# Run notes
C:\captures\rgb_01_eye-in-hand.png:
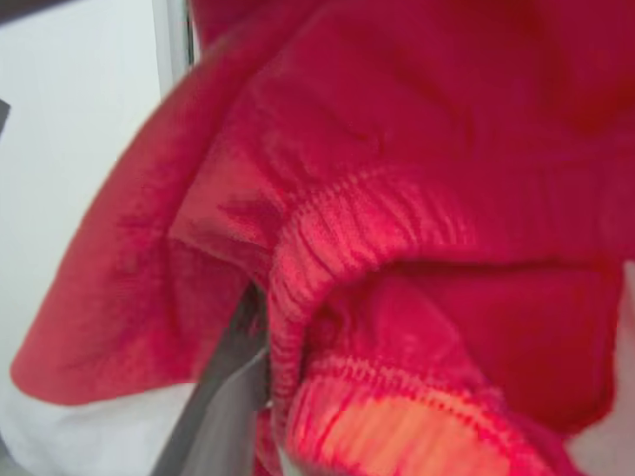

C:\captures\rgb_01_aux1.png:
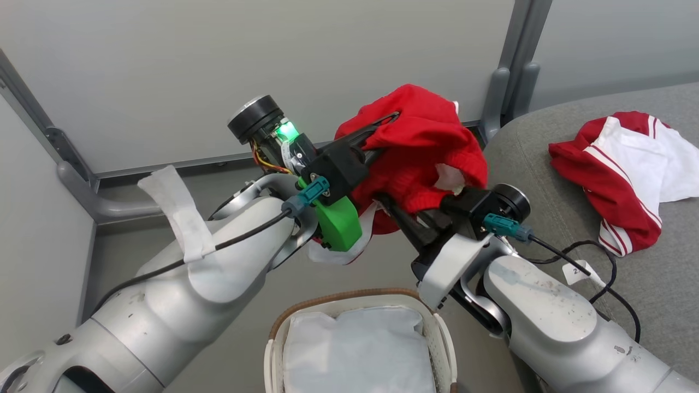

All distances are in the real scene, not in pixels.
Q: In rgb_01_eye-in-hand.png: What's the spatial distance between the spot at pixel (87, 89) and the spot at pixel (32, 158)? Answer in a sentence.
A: The spot at pixel (87, 89) and the spot at pixel (32, 158) sit about 0.121 meters from each other.
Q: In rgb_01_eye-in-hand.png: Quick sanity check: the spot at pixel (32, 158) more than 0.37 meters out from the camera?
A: yes
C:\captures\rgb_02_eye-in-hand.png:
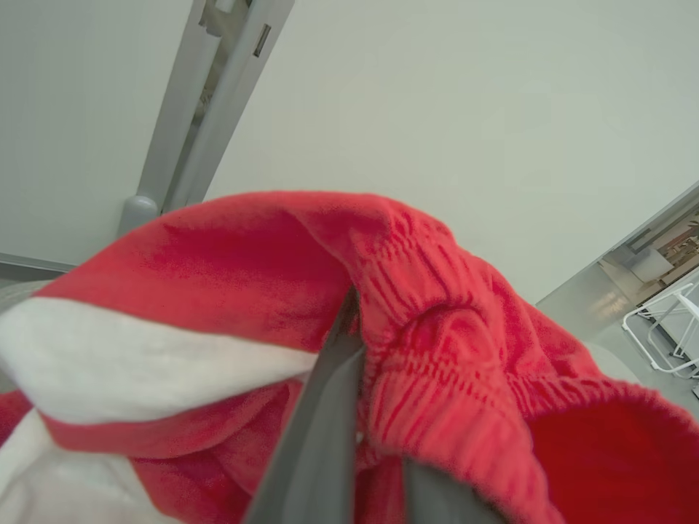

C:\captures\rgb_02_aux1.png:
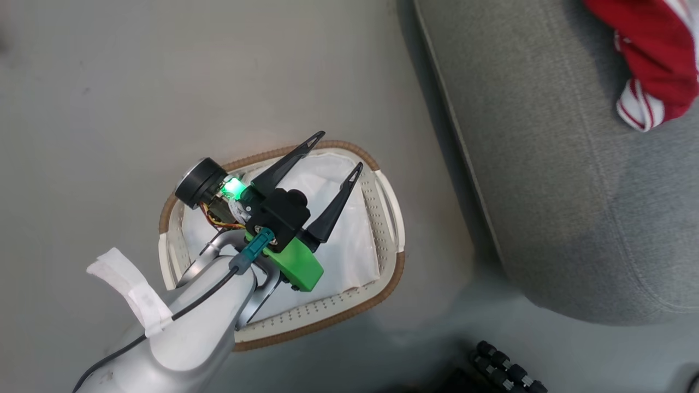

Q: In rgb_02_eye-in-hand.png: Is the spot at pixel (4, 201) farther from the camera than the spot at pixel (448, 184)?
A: no
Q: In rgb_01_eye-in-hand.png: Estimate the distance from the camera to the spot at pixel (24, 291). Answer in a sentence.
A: The spot at pixel (24, 291) has a depth from the camera of 0.559 meters.
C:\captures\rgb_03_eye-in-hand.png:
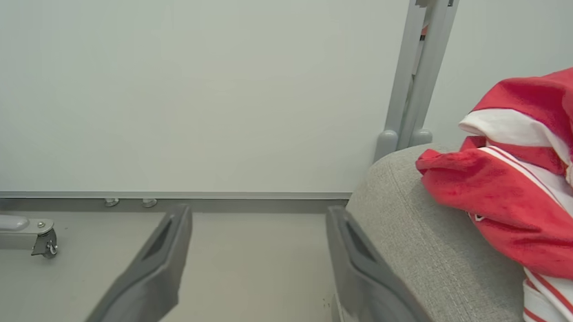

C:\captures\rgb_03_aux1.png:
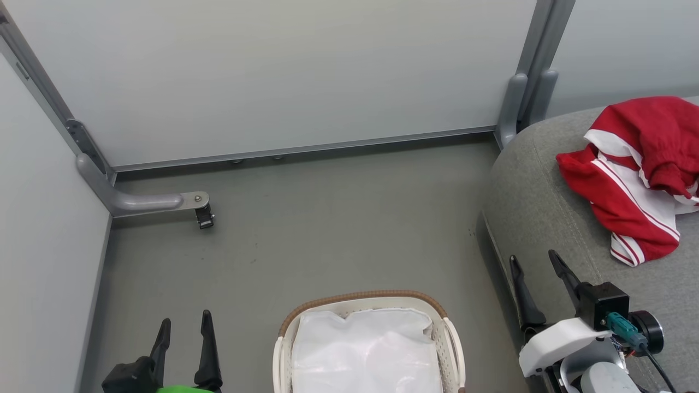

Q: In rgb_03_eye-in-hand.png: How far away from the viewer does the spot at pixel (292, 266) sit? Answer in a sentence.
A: The spot at pixel (292, 266) has a depth from the camera of 0.654 meters.
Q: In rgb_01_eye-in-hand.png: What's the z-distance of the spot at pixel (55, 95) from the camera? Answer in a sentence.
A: The depth at the spot at pixel (55, 95) is 0.537 meters.
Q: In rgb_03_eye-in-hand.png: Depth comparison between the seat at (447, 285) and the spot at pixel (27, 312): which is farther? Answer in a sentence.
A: Measured from the camera, the farther of the seat at (447, 285) and the spot at pixel (27, 312) is the spot at pixel (27, 312).
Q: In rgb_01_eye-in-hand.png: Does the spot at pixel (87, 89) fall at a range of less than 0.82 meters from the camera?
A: yes
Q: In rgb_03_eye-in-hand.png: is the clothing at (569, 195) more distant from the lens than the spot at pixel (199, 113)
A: no
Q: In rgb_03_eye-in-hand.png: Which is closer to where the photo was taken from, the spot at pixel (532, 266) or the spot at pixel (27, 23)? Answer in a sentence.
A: Comparing the spot at pixel (532, 266) with the spot at pixel (27, 23), the nearer to the camera is the spot at pixel (532, 266).
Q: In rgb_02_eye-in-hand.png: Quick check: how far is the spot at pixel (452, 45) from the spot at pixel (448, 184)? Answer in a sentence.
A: The straight-line distance between the spot at pixel (452, 45) and the spot at pixel (448, 184) is 0.211 meters.
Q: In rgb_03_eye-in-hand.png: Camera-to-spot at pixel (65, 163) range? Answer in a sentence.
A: Along the camera's viewing axis, the spot at pixel (65, 163) is 0.691 meters out.
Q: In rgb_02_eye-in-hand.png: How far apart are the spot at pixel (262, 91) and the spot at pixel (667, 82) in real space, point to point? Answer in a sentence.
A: The straight-line distance between the spot at pixel (262, 91) and the spot at pixel (667, 82) is 0.617 meters.
